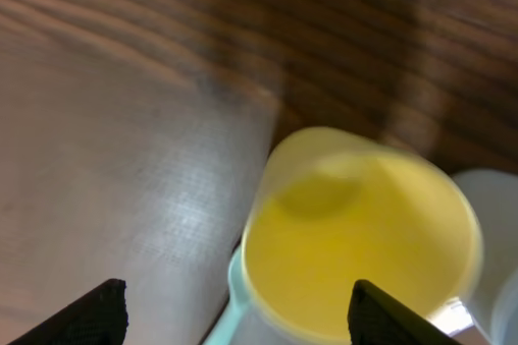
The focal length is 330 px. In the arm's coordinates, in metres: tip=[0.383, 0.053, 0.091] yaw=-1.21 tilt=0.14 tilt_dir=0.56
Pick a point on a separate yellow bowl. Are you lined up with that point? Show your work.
Separate yellow bowl: at (363, 216)
Going straight down, the gripper lands at: (236, 184)
Error right in the picture ~ 0.066 m
Error up in the picture ~ -0.008 m
Picture right, in the arm's axes = (cos(yaw), sin(yaw)) = (cos(-1.21), sin(-1.21)) = (0.353, -0.936)
Picture up, in the arm's axes = (-sin(yaw), cos(yaw)) = (0.936, 0.353)
Move = error right * picture right + error up * picture up = 0.066 * (0.353, -0.936) + (-0.008) * (0.936, 0.353) = (0.016, -0.065) m
Target = tip + move = (0.383, 0.053) + (0.016, -0.065) = (0.399, -0.012) m
Distance to move = sqrt(0.016**2 + (-0.065)**2) = 0.067 m
Lined up (within 0.02 m)? 0.067 >= 0.02, so no
